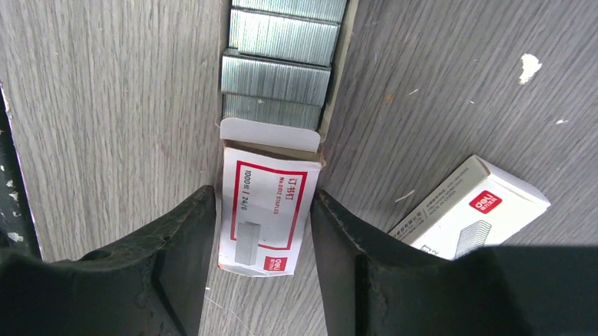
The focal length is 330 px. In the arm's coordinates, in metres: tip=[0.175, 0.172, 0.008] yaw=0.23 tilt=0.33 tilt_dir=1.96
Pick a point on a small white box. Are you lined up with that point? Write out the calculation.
Small white box: pixel (273, 163)
Going straight down, the gripper lands at: (261, 196)
Offset right in the image ~ 0.006 m
Offset up in the image ~ 0.028 m
Image right, in the arm's axes = (cos(yaw), sin(yaw)) = (cos(0.23), sin(0.23)) = (0.974, 0.228)
Image up, in the arm's axes = (-sin(yaw), cos(yaw)) = (-0.228, 0.974)
Move = offset right * image right + offset up * image up = 0.006 * (0.974, 0.228) + 0.028 * (-0.228, 0.974) = (-0.001, 0.029) m
Target = tip + move = (0.175, 0.172) + (-0.001, 0.029) = (0.174, 0.201) m
Distance to move = sqrt((-0.001)**2 + 0.029**2) = 0.029 m
Lined up (within 0.02 m)? 0.029 >= 0.02, so no
